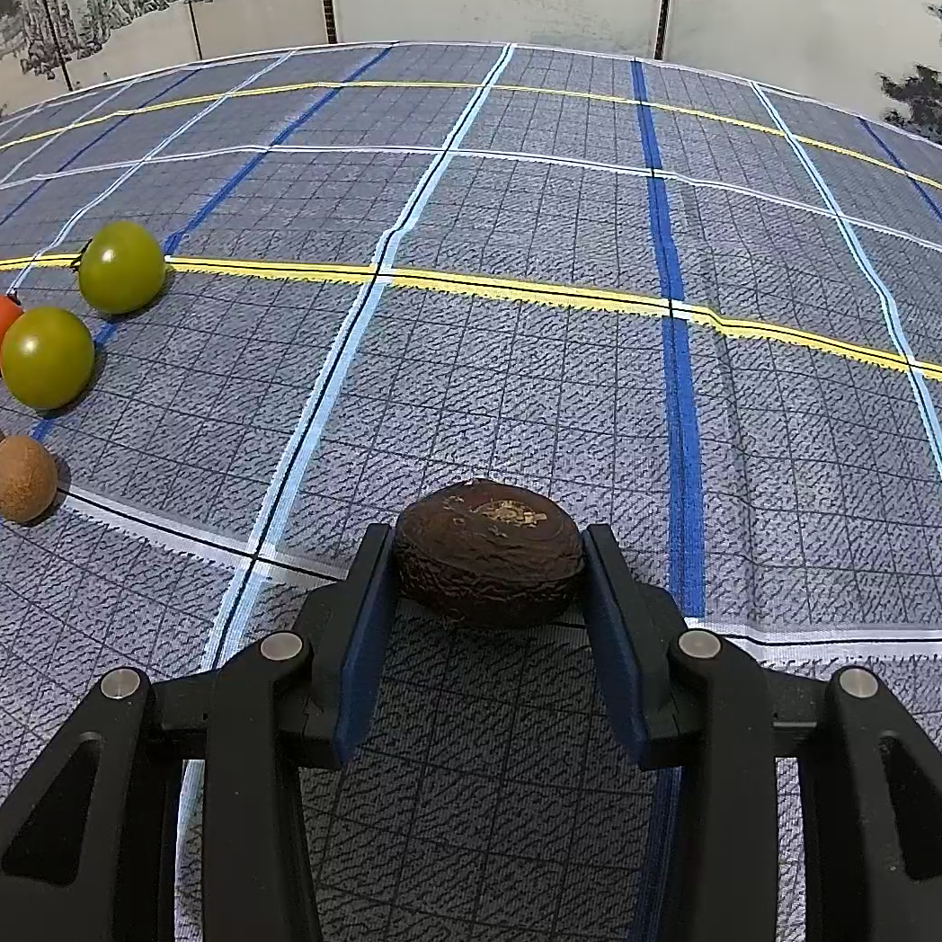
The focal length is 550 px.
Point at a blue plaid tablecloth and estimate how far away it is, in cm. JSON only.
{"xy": [760, 419], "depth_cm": 15.2}
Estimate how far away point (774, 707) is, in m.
0.064
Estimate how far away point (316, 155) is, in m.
0.263
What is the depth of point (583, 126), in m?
0.283
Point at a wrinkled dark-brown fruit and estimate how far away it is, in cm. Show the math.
Pixel: (488, 552)
Opposite edges: (399, 553), (582, 553)
Size in pixels = 582 - 399 = 183 px
Physical size ≈ 3.6 cm
Depth = focal length * physical size / size in pixels = 550 * 3.6 / 183 = 10.8 cm
